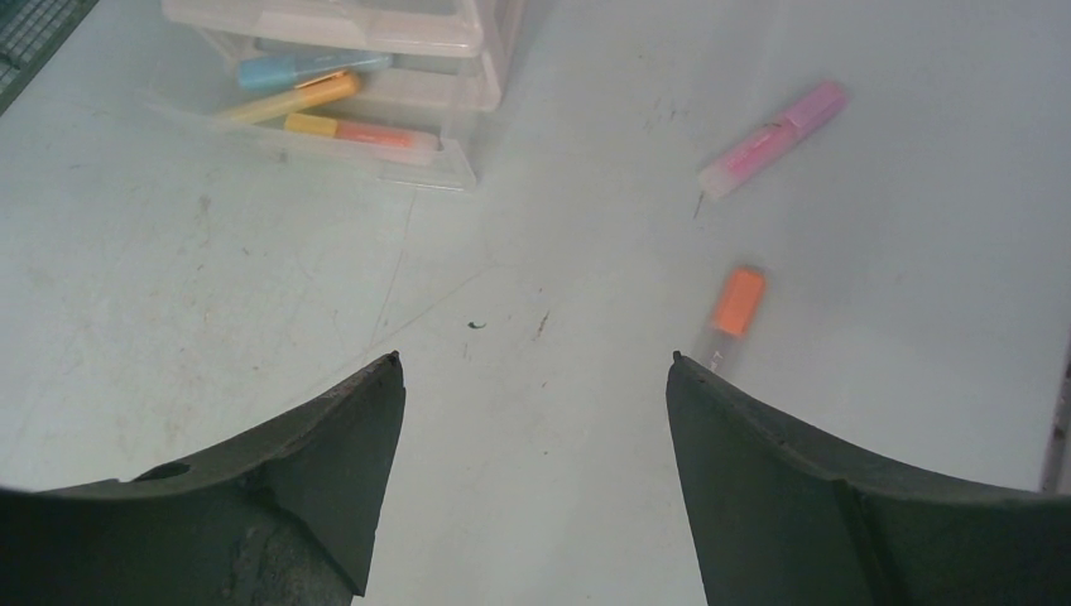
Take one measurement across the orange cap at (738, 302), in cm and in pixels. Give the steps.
Real size ~ 4.8 cm
Endpoints: (725, 332), (753, 268)
Apparent size = sqrt((753 - 725)**2 + (332 - 268)**2) = 70 px
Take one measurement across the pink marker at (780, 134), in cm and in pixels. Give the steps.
Real size ~ 11.9 cm
Endpoints: (704, 190), (843, 89)
Apparent size = sqrt((843 - 704)**2 + (190 - 89)**2) = 172 px
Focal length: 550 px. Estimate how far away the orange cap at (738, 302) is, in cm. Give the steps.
Distance = focal length * real size / apparent size = 550 * 4.8 / 70 = 37.7 cm
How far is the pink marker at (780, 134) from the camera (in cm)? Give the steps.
Distance = focal length * real size / apparent size = 550 * 11.9 / 172 = 38.1 cm
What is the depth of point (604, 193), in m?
0.391
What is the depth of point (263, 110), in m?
0.409
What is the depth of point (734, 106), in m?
0.395
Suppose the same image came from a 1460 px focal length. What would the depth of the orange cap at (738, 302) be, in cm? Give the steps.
Distance = focal length * real size / apparent size = 1460 * 4.8 / 70 = 100.1 cm
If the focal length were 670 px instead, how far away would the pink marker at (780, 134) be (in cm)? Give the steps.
Distance = focal length * real size / apparent size = 670 * 11.9 / 172 = 46.4 cm
